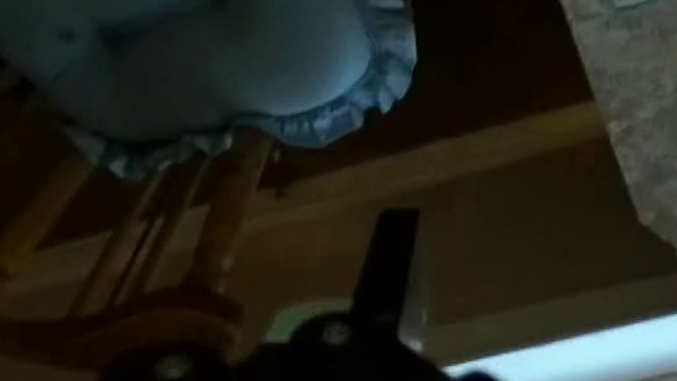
Q: Pick the nearer of the point at (508,6) and the point at (231,124).
(1) the point at (508,6) (2) the point at (231,124)
A: (2)
Q: please estimate depth for the point at (491,16)
(1) 5.981m (2) 1.282m (3) 2.769m (4) 12.919m
A: (2)
Q: Does the point at (405,299) sit beyond the 0.3m mark from the camera?
(1) Yes (2) No
A: (2)
Q: Does the camera see the point at (662,261) at a greater distance than the point at (563,67)?
(1) No (2) Yes
A: (1)
Q: Distance of the point at (626,3) from the lens?
(1) 0.203m (2) 0.361m (3) 0.114m (4) 0.642m
A: (4)
Q: How far apart, point to point, are the point at (626,3) and the point at (508,6)?
(1) 0.638m (2) 0.898m
A: (1)
